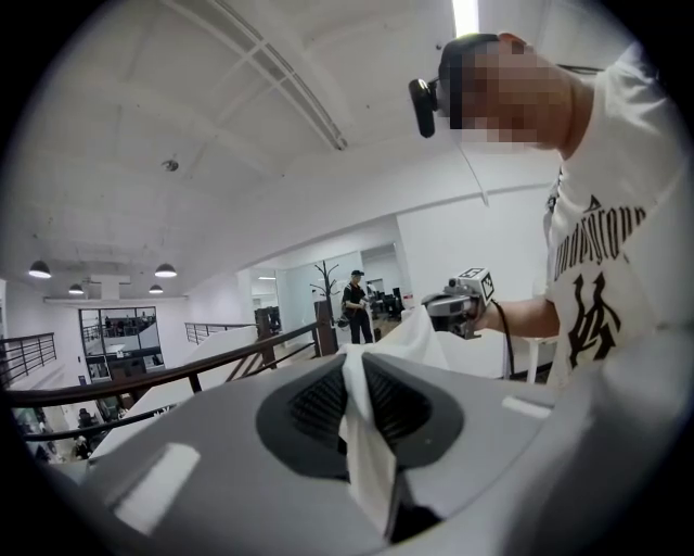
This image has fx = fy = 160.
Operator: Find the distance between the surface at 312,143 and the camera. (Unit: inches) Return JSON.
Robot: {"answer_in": 83.6}
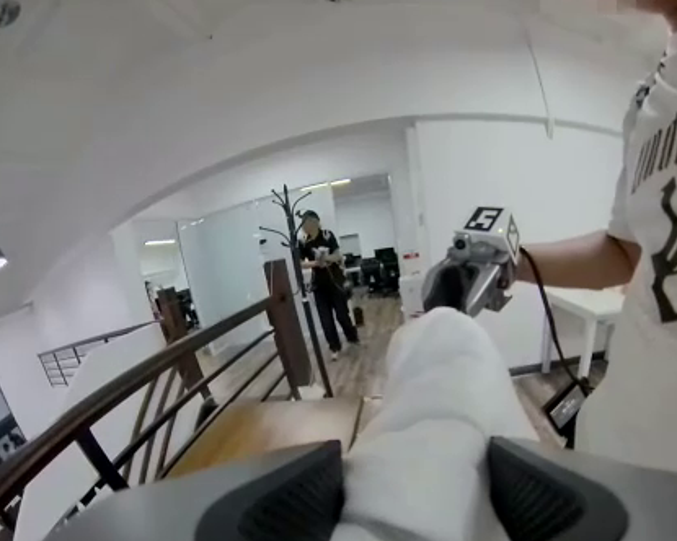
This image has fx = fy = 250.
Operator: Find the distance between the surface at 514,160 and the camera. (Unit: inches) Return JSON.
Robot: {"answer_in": 59.8}
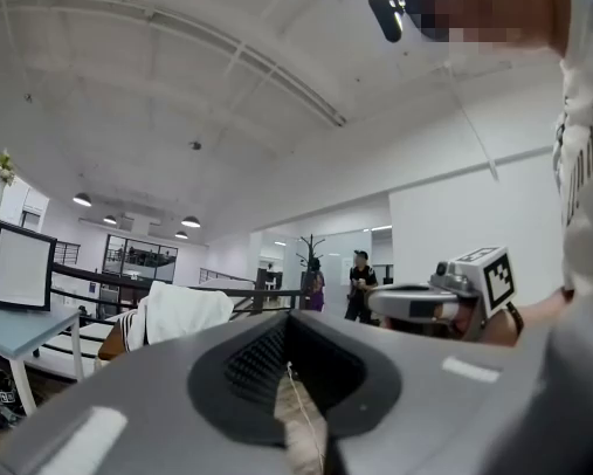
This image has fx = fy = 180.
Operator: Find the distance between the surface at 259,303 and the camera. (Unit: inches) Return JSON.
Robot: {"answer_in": 145.5}
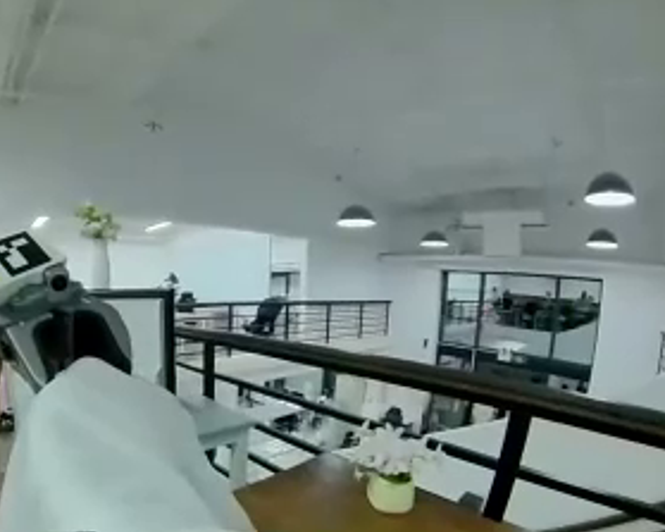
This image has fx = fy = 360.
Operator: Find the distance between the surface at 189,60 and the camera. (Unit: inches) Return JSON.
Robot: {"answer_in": 135.4}
